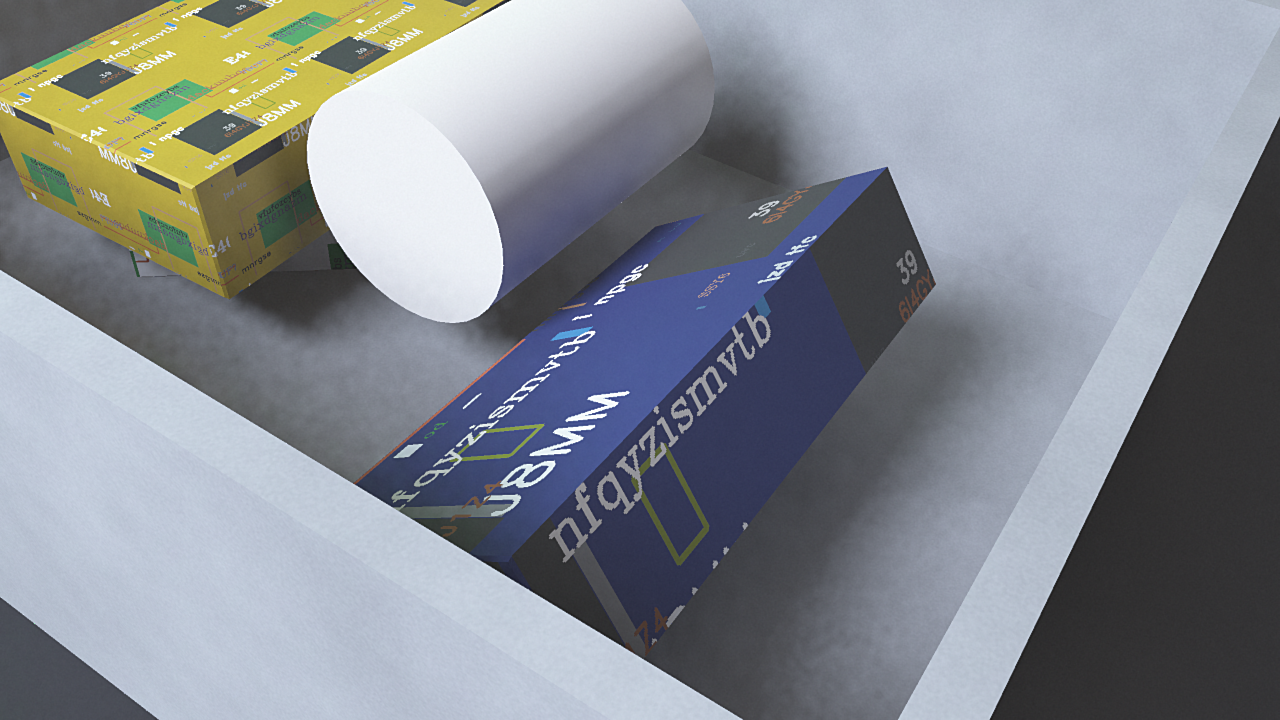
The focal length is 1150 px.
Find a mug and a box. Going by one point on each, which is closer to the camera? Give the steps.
Mug: pixel (505, 144), depth ~ 30.1 cm
Box: pixel (665, 402), depth ~ 24.1 cm
Depths: 24.1 < 30.1
Answer: box
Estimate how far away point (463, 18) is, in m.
0.385
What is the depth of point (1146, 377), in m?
0.201
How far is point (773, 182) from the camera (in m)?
0.453
